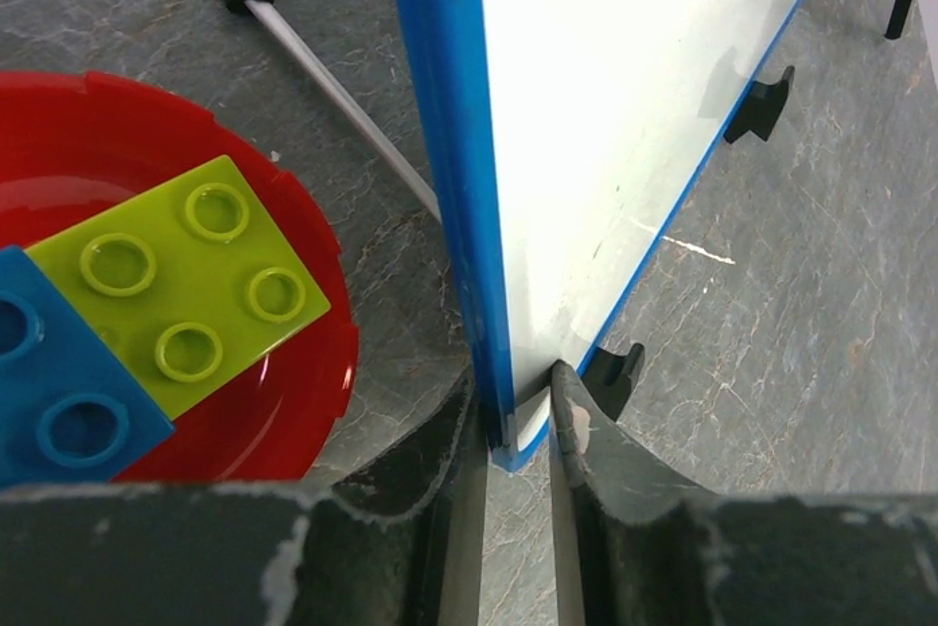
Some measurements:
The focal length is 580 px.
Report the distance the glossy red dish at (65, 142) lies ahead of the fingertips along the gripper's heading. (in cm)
0.8 centimetres
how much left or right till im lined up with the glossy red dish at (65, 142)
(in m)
left by 0.081 metres
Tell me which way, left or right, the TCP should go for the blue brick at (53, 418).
left
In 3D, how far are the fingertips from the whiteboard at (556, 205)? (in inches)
2.5 inches
